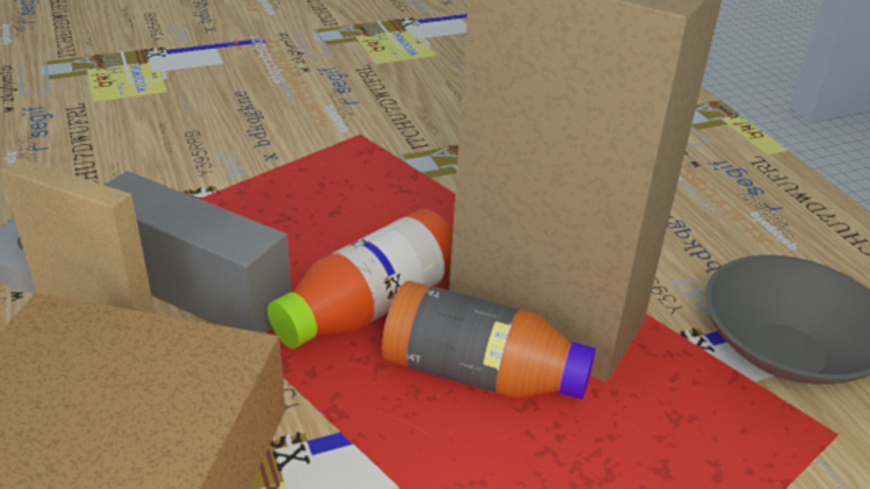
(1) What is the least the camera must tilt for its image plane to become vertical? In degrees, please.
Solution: 37
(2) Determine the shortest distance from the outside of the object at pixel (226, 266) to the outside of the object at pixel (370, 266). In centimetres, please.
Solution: 0.7
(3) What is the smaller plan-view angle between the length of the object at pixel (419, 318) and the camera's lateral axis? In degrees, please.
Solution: 20
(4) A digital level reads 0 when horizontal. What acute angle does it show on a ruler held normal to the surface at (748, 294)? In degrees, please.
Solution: 46
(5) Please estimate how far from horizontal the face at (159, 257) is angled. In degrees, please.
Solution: 90
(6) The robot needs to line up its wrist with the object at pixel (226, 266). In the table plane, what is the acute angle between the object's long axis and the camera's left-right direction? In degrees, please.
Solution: 30
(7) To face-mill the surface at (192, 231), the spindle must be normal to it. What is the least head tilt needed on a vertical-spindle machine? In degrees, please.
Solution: 0
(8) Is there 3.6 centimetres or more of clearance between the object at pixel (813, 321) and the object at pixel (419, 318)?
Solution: yes
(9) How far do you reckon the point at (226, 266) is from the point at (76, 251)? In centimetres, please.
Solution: 8.5
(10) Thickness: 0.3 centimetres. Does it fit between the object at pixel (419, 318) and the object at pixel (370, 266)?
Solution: yes
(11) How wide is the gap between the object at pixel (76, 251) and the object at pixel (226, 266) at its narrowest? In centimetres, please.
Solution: 2.3
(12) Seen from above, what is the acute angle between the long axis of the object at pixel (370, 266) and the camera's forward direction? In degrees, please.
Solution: 45
